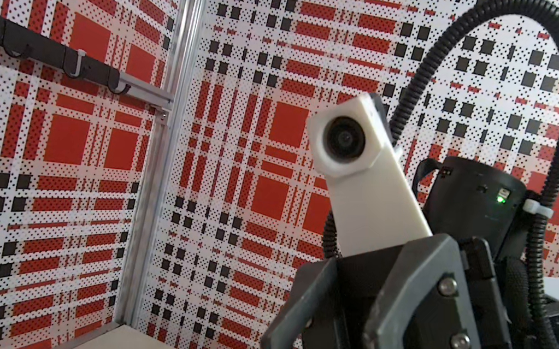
Depth to the spot at (553, 124), please. Use a full sentence.

By my estimate, the spot at (553, 124) is 60.2 centimetres from the camera.

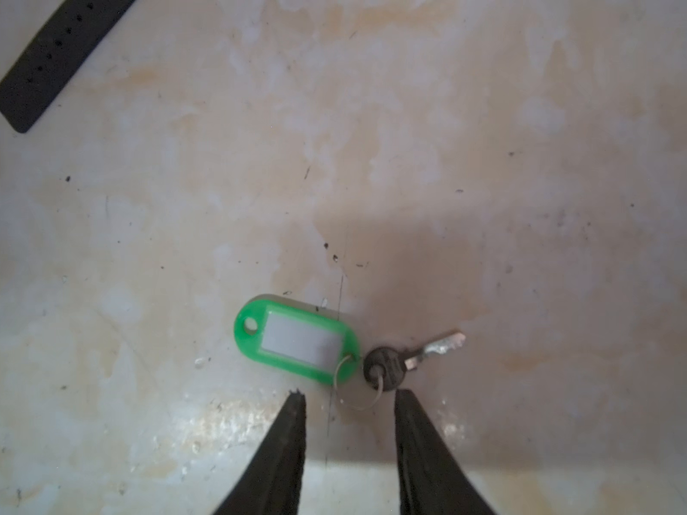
Depth to the spot at (376, 282), please. Use a full sentence.

By my estimate, the spot at (376, 282) is 10.9 centimetres from the camera.

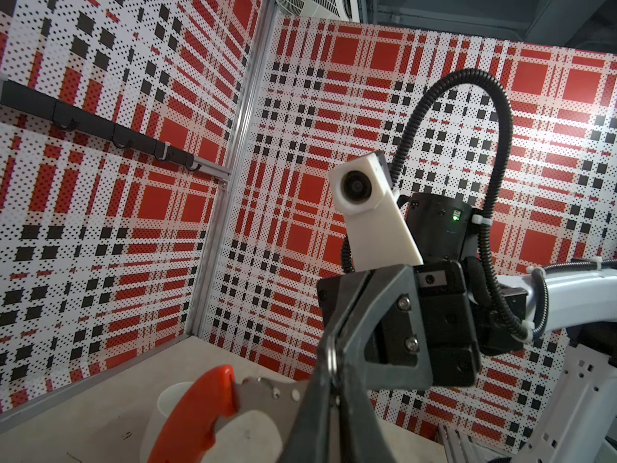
Depth to the spot at (579, 180), please. Use a full sentence.

By my estimate, the spot at (579, 180) is 54.9 centimetres from the camera.

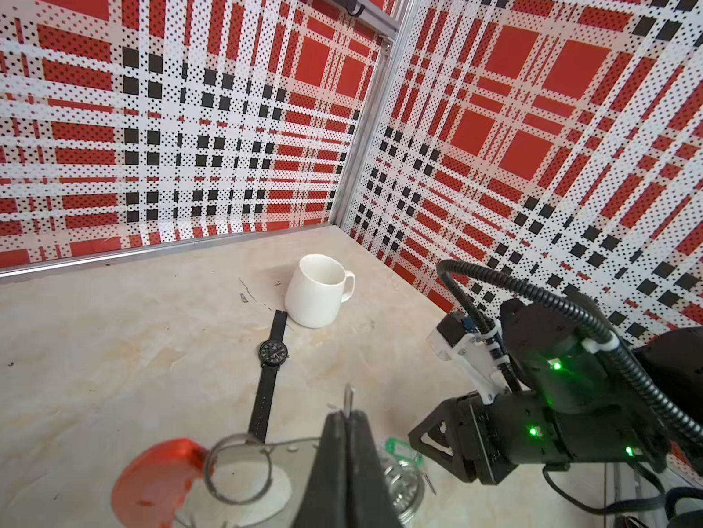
Depth to the spot at (447, 449), please. Use a full sentence.

By my estimate, the spot at (447, 449) is 39.1 centimetres from the camera.

